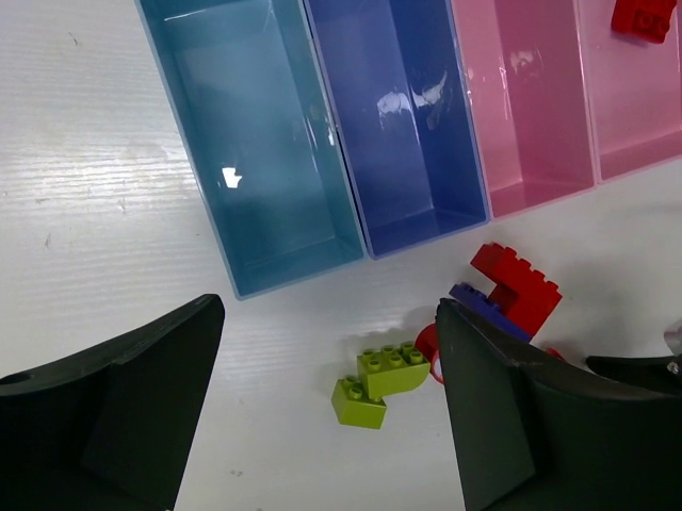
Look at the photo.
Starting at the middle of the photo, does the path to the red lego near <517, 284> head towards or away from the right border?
towards
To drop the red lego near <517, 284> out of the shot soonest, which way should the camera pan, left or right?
left
